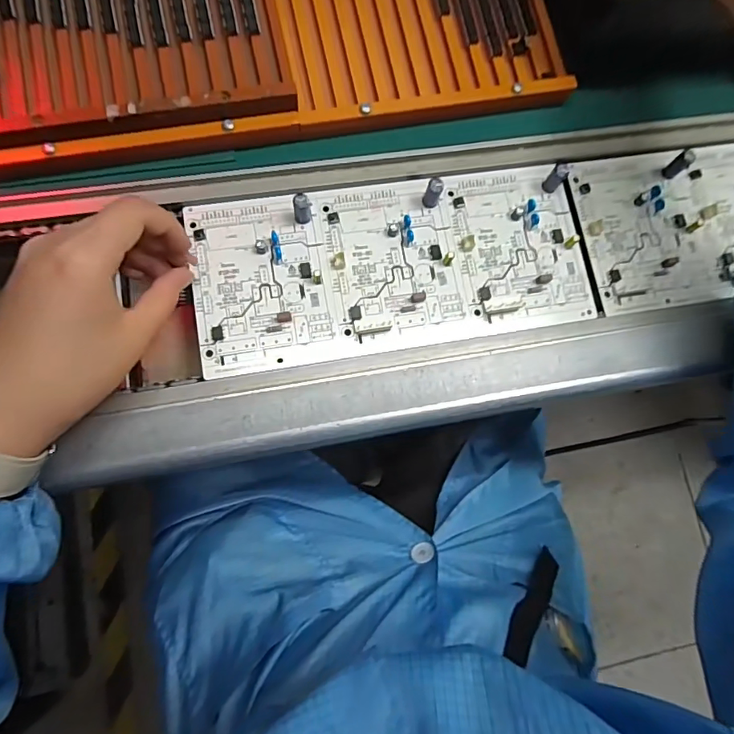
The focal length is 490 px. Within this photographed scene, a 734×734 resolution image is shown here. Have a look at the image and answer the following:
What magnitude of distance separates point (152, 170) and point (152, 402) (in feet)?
0.463

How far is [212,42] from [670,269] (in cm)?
32.9

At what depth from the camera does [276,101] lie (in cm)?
28.8

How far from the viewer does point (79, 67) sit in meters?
0.284

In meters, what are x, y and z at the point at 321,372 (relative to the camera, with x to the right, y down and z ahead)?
(-0.027, 0.003, 0.296)

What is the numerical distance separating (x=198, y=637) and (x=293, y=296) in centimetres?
30.0

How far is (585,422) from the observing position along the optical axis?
1.122 meters

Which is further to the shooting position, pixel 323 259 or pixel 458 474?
pixel 458 474

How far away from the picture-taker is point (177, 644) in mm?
409

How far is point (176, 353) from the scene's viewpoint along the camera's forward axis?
0.335 meters

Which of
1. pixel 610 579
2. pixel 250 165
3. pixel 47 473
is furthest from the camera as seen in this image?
pixel 610 579

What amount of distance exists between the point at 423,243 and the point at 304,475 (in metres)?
0.274

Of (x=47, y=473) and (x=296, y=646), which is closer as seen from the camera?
(x=47, y=473)

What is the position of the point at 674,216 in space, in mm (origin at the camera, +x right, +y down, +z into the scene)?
(214, -105, 340)

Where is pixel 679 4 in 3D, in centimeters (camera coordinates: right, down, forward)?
(17.9, -20.8, 28.0)

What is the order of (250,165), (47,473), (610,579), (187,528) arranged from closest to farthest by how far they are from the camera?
(47,473) → (250,165) → (187,528) → (610,579)

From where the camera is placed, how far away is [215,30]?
295mm

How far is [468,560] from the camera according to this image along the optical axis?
0.428 metres

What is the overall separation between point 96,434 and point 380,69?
0.939ft

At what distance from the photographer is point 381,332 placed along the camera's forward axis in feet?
1.007

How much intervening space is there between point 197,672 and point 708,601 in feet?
1.237

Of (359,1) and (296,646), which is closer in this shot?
(359,1)

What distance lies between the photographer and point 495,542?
0.449 meters
